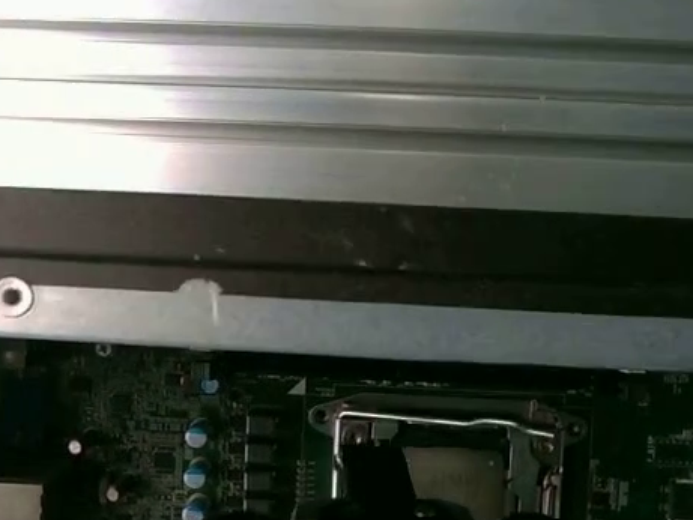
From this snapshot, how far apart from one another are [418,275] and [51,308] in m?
0.045

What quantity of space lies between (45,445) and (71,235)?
0.184 metres

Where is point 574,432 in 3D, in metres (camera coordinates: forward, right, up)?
(0.223, 0.084, -0.064)

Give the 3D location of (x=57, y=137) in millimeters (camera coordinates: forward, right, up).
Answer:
(242, -120, 51)

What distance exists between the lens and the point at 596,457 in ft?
0.737

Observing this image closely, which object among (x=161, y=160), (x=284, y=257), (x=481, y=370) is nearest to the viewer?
(x=284, y=257)

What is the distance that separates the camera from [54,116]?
242mm

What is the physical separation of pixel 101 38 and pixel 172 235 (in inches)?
8.20

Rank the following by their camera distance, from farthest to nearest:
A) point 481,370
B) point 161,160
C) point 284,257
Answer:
1. point 161,160
2. point 481,370
3. point 284,257

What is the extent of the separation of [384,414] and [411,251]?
0.160 metres

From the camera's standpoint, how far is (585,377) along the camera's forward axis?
0.221 m

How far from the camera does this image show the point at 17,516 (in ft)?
0.643

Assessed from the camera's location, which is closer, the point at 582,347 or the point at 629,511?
the point at 582,347

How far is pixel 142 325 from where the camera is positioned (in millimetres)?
72

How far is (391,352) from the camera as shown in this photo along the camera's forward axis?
0.237ft

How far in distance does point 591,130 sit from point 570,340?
197 mm

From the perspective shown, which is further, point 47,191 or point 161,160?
point 161,160

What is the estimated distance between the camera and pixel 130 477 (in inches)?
8.83

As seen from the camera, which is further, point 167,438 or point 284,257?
point 167,438

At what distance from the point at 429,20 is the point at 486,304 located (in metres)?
0.198

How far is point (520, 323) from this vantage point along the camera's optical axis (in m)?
0.072

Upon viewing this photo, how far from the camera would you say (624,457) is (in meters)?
0.225

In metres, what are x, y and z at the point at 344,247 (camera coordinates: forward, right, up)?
(0.070, 0.000, 0.002)
